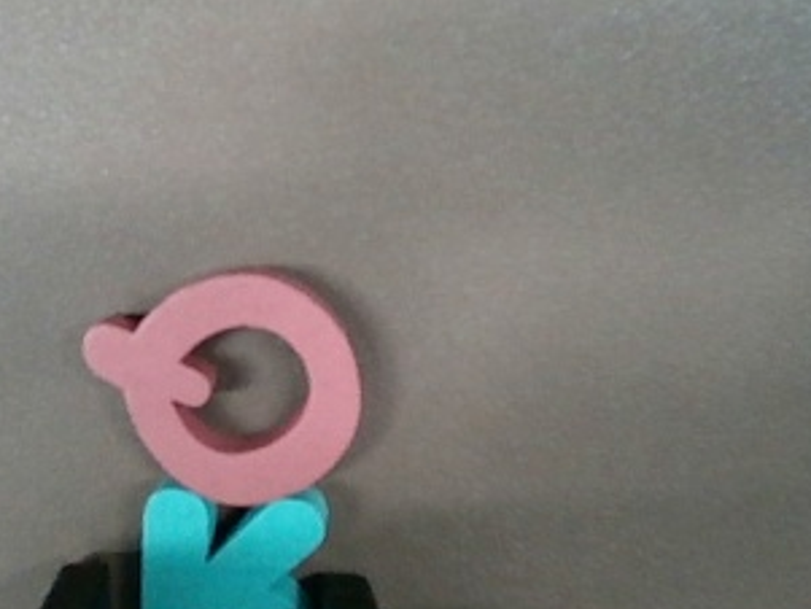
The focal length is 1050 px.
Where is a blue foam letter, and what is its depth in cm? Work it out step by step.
Pixel: (243, 583)
Edges: (143, 597), (302, 603)
Size in the image = √((302 - 143)² + (603 - 597)²) = 159 px
Real size ≈ 2.2 cm
Depth = focal length · real size / size in the image = 1050 · 2.2 / 159 = 14.5 cm
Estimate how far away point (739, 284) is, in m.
0.139
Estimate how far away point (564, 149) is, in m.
0.138
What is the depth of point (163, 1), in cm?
14.0
